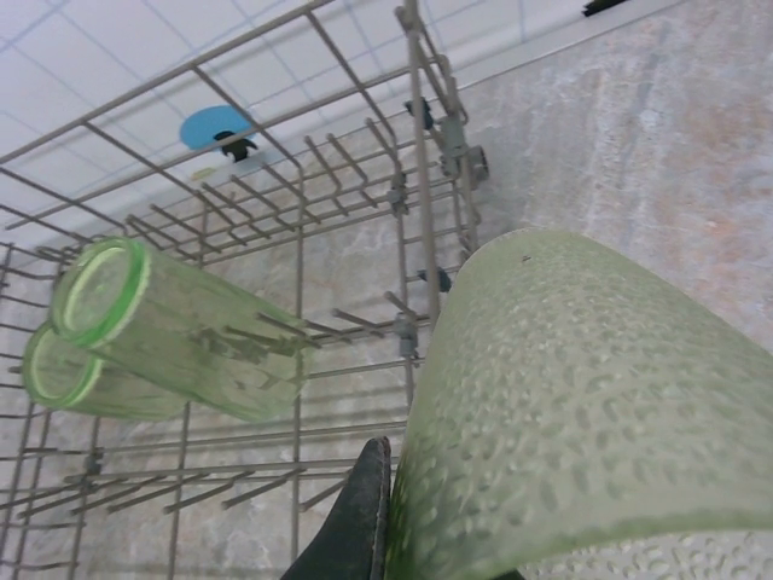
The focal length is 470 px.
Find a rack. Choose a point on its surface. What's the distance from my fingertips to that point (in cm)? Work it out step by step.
Where the fingertips would meet: pixel (401, 463), depth: about 9.5 cm
Rack: pixel (399, 178), depth: about 35.5 cm
Forward = object depth - fingertip depth = 35.5 - 9.5 = 26.0 cm
Right of the fingertips: about 0.4 cm
Down from the fingertips: about -11.9 cm
Straight-line distance = sqrt(forward^2 + right^2 + down^2) = sqrt(26.0^2 + 0.4^2 + (-11.9)^2) = 28.6 cm
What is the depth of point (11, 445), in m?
0.522
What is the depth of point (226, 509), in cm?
37.6
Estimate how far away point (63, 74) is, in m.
0.421
